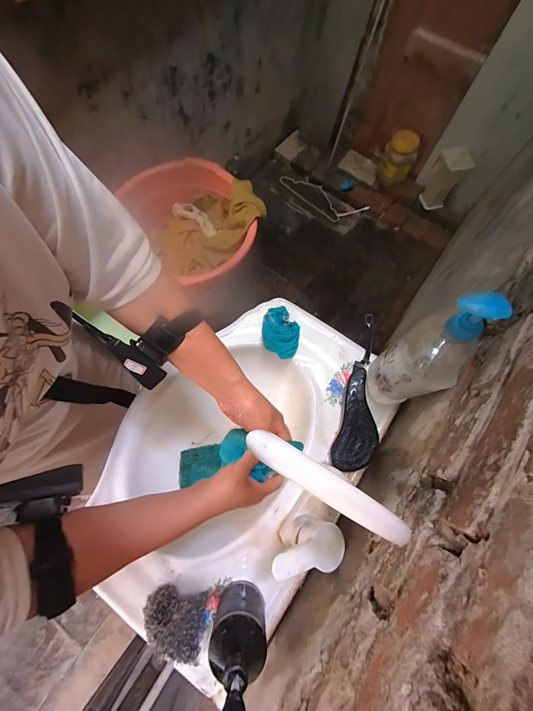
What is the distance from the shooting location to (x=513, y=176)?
3.693ft

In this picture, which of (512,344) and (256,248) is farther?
(256,248)

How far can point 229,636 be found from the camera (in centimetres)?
34.3

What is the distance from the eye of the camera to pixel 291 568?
35.6 cm

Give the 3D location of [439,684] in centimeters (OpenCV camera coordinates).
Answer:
(11.2, 21.2, 18.7)

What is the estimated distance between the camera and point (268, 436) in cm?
24.8

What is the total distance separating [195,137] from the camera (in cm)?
117.1

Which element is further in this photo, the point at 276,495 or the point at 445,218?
the point at 445,218

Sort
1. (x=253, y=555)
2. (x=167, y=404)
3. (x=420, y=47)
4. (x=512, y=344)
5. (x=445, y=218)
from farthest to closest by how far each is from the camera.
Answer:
(x=445, y=218) > (x=420, y=47) > (x=167, y=404) > (x=253, y=555) > (x=512, y=344)

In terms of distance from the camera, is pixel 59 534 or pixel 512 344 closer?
pixel 59 534

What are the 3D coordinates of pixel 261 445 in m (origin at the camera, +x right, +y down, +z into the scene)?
(-0.004, 0.075, 0.242)

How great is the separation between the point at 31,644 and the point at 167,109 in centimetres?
190.0

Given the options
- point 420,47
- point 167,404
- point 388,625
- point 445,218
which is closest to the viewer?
point 388,625

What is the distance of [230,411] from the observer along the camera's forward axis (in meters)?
0.374

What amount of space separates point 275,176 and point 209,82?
0.734 m

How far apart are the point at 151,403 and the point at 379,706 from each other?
471 mm

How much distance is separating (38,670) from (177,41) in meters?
2.108

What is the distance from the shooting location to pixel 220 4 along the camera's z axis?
0.994 metres

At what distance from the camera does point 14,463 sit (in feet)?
1.211

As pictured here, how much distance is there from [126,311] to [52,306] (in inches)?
2.53

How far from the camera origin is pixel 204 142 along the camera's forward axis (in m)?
1.213

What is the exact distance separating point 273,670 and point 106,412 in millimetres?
436

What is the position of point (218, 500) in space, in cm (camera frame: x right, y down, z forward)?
(-5.8, 17.4, 34.8)
